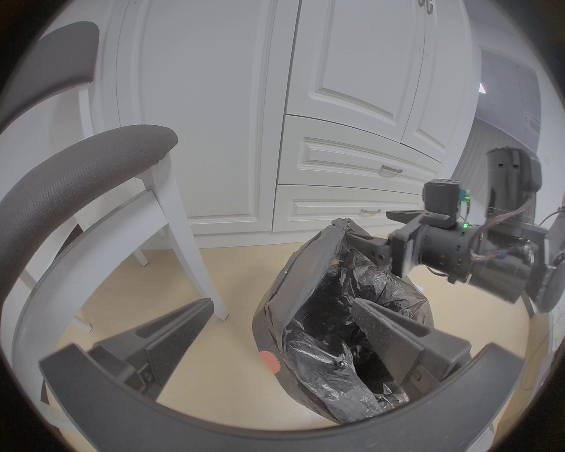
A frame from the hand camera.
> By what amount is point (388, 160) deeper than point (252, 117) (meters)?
0.131
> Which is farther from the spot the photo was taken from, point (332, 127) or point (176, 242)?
point (332, 127)
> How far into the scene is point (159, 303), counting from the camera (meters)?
0.356
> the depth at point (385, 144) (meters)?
0.383
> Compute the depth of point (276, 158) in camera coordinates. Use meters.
0.369
